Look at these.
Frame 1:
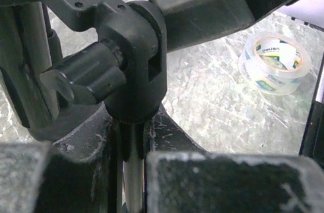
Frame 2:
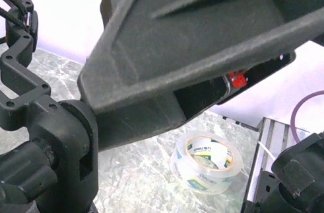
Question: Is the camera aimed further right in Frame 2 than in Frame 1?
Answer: Yes.

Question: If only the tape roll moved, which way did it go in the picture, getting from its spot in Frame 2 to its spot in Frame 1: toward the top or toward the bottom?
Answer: Toward the top.

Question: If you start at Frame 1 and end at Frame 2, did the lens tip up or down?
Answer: Up.

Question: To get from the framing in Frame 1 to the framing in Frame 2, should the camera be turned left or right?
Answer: Right.

